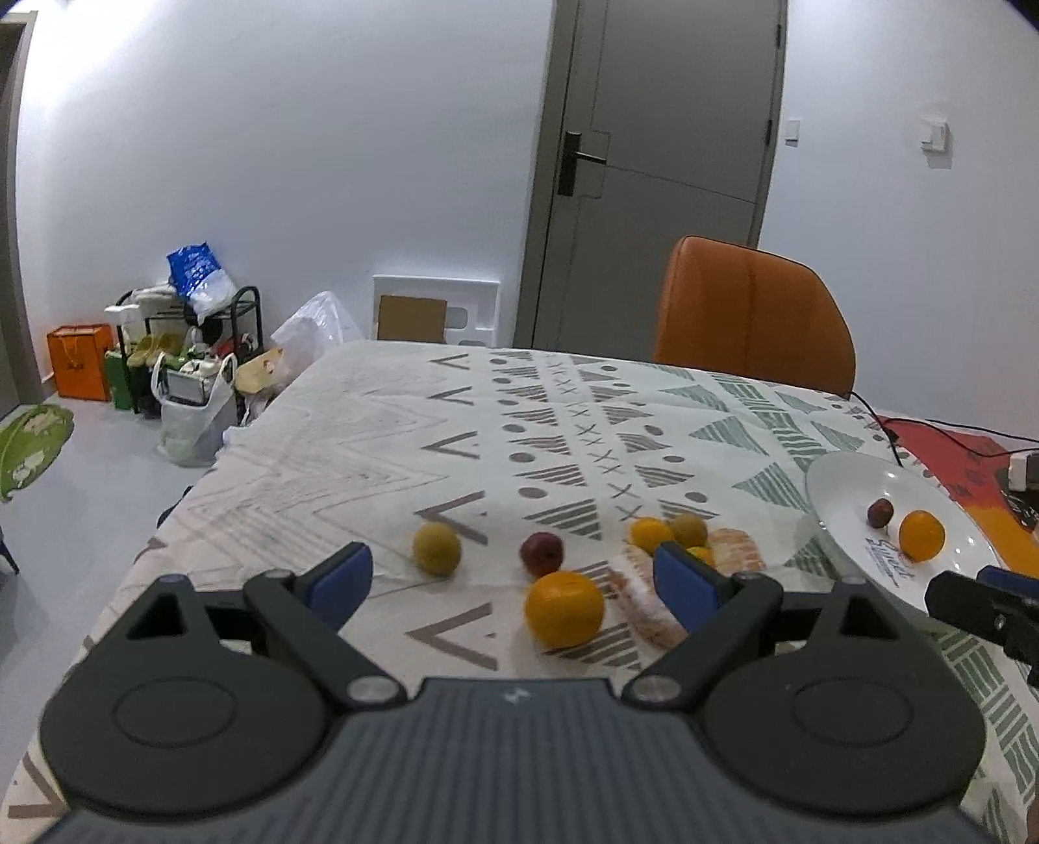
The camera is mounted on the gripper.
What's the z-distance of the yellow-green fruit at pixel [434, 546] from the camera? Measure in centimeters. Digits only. 24.7
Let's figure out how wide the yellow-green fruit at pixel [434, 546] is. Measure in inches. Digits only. 1.0
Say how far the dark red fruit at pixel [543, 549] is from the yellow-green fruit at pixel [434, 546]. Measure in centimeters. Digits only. 5.8
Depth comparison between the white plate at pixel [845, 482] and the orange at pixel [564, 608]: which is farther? white plate
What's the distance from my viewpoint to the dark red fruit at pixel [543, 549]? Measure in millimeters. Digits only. 254
